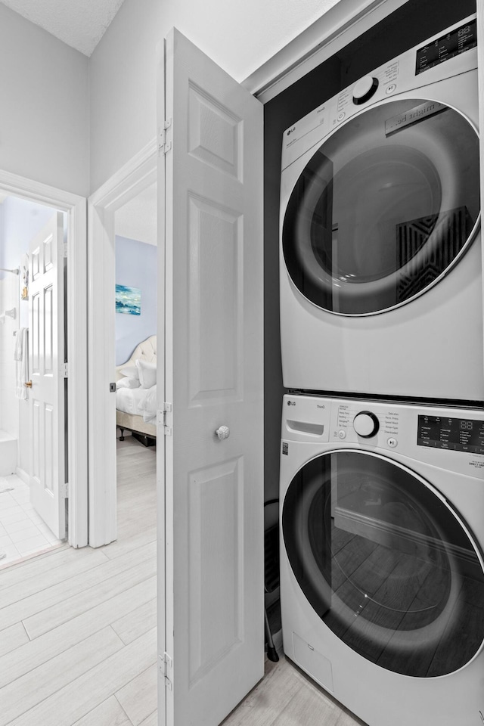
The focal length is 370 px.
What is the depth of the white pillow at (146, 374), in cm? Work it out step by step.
Edges: (145, 361), (145, 388)
True span: about 33.5 cm
Span in the image = 388 - 361 = 27 px
Distance = focal length * true span / span in the image = 370 * 33.5 / 27 = 459.1 cm
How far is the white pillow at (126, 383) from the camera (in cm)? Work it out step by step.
Edges: (116, 383), (139, 382)
True span: about 29.5 cm
Span in the image = sqrt((139 - 116)^2 + (383 - 382)^2) = 23 px
Distance = focal length * true span / span in the image = 370 * 29.5 / 23 = 474.6 cm
